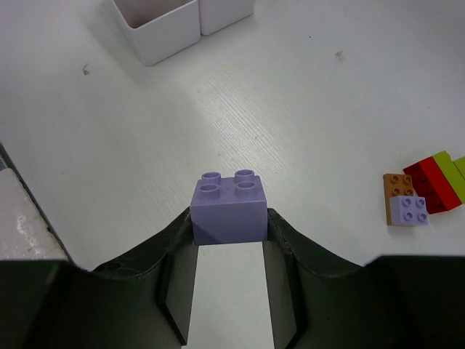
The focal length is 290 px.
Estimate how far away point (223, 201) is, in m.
0.118
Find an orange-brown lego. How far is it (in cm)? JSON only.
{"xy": [397, 185], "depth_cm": 34.6}
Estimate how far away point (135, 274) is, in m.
0.065
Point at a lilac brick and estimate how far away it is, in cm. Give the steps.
Location: (228, 206)
Endpoints: (190, 210), (266, 204)
Span in pixels = sqrt((266 - 190)**2 + (210 - 204)**2) = 76 px
Real span ~ 3.1 cm
Distance = focal length * real span / span in pixels = 290 * 3.1 / 76 = 11.8 cm
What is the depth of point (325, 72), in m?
0.399
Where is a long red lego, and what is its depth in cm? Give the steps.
Location: (431, 185)
Endpoints: (418, 163), (446, 210)
Span in pixels = sqrt((446 - 418)**2 + (210 - 163)**2) = 55 px
Real span ~ 6.1 cm
Distance = focal length * real span / span in pixels = 290 * 6.1 / 55 = 32.2 cm
